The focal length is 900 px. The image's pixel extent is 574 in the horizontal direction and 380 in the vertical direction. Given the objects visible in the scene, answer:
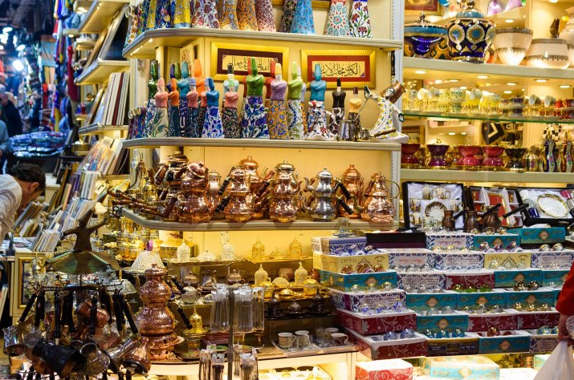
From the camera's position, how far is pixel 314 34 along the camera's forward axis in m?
4.75

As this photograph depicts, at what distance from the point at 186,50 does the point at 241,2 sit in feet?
1.64

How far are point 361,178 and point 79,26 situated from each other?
5.40m

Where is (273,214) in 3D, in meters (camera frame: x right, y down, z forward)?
(-0.06, 0.12, 4.50)

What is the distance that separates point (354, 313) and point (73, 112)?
749 centimetres

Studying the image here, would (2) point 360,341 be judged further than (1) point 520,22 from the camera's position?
No

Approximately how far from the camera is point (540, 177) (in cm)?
574

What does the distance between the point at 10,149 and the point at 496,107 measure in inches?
248

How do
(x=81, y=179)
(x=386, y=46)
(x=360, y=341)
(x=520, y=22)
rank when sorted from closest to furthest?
(x=360, y=341)
(x=386, y=46)
(x=520, y=22)
(x=81, y=179)

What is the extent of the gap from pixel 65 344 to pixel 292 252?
158 centimetres

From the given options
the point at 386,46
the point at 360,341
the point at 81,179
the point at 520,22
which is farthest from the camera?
the point at 81,179

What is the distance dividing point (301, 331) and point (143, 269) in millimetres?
806

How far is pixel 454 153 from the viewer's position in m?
5.64

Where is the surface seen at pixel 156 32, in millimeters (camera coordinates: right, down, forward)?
(-637, -776, 4530)

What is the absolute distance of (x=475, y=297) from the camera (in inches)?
172

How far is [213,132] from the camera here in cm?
449

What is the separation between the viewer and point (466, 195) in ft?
18.5

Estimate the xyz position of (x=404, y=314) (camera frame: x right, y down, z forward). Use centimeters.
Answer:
(55, 58, 418)

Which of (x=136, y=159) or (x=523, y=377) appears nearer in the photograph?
(x=523, y=377)

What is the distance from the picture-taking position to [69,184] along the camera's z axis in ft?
26.5

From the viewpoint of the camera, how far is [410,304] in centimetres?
432

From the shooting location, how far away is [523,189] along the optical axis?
5791mm

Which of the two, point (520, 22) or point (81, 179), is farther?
point (81, 179)
